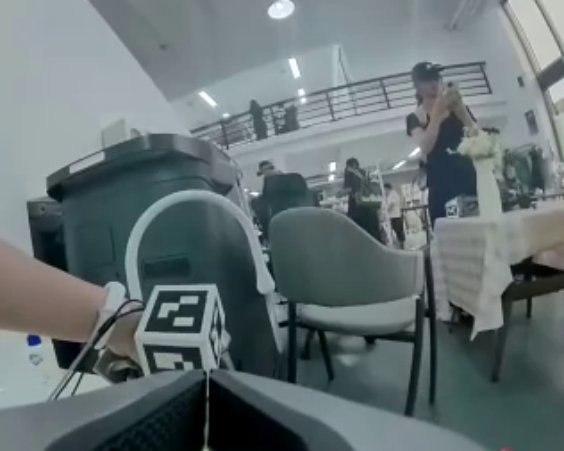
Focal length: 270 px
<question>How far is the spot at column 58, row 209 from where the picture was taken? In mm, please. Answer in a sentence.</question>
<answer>The range from the camera to the spot at column 58, row 209 is 851 mm.</answer>
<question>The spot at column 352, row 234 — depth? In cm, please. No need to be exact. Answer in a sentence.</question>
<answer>Relative to the camera, the spot at column 352, row 234 sits at a depth of 67 cm.</answer>
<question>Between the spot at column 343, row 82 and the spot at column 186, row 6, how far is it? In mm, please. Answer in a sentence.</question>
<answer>A straight line from the spot at column 186, row 6 to the spot at column 343, row 82 would be 3495 mm long.</answer>
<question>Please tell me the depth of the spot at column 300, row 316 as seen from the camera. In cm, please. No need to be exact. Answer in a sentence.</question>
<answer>From where the picture was taken, the spot at column 300, row 316 is about 95 cm away.</answer>
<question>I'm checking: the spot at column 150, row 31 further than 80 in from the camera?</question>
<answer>yes</answer>
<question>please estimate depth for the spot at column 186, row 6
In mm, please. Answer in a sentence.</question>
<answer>The distance from the camera to the spot at column 186, row 6 is 3924 mm.</answer>
